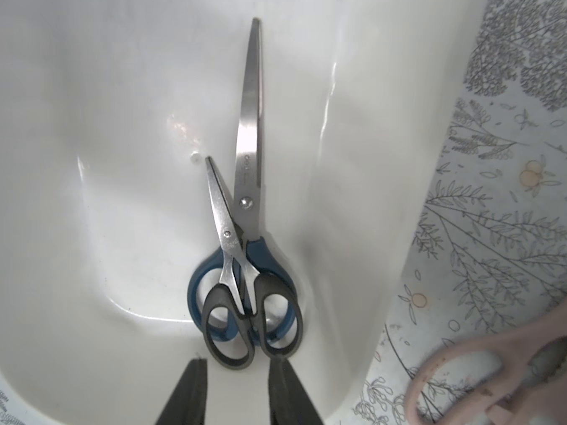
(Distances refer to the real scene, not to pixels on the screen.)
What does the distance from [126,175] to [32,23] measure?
0.07 meters

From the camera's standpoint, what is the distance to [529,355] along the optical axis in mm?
183

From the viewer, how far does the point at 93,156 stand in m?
0.14

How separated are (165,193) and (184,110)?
0.04 metres

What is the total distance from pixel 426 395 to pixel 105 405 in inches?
7.22

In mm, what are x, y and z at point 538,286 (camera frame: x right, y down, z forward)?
(147, 41, 194)

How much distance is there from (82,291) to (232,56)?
0.15 m

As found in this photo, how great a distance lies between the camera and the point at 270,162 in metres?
0.15

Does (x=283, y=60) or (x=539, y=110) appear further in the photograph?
(x=539, y=110)

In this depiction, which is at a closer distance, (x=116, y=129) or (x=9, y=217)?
(x=9, y=217)

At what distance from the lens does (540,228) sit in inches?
7.82

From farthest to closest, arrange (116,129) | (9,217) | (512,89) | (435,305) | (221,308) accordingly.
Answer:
(512,89) → (435,305) → (221,308) → (116,129) → (9,217)

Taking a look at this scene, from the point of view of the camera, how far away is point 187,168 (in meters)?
0.14

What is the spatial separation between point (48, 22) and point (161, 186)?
84mm

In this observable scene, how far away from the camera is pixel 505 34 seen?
219 mm

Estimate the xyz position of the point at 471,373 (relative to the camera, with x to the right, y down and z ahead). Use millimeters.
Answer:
(108, 88, 186)

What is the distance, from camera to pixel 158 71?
127mm

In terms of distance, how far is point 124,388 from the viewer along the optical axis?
0.14 meters

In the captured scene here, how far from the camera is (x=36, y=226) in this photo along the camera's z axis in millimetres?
121

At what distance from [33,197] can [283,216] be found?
12.7 centimetres

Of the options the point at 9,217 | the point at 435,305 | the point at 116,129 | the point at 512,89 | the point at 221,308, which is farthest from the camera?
the point at 512,89

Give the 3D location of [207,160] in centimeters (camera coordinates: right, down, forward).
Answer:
(-4.0, -2.6, 14.3)

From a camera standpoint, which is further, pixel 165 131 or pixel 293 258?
pixel 293 258
